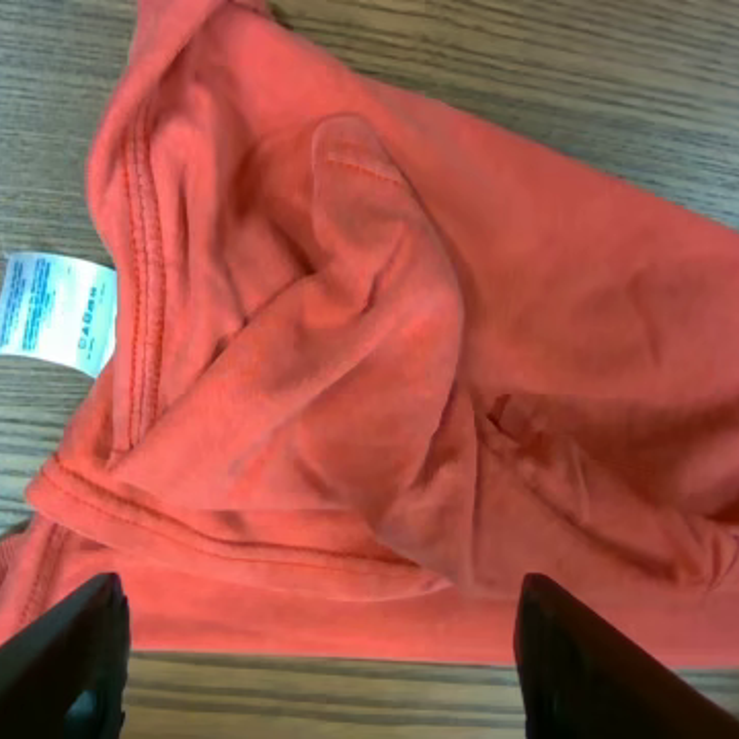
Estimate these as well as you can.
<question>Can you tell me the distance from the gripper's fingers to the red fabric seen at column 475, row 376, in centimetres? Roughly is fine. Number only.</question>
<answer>13</answer>
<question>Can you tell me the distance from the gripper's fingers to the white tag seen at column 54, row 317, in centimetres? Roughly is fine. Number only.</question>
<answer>14</answer>
